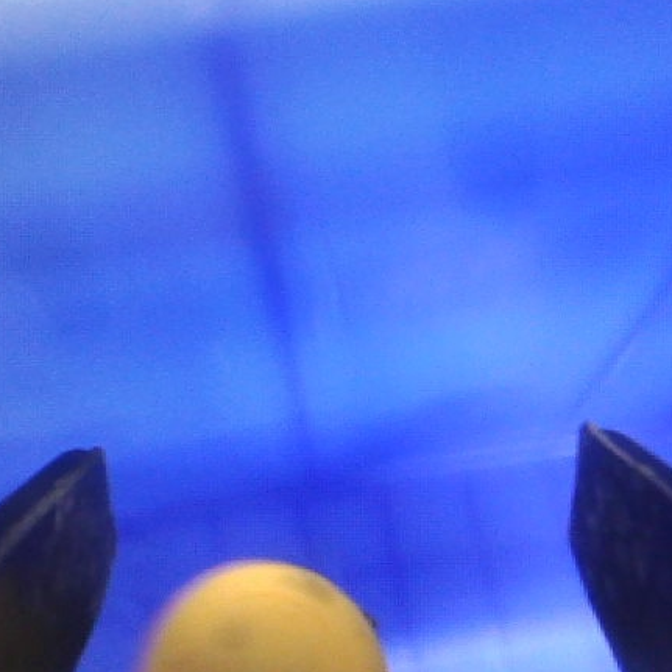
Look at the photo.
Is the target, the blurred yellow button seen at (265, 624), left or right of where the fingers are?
left

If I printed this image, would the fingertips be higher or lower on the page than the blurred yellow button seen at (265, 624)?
higher

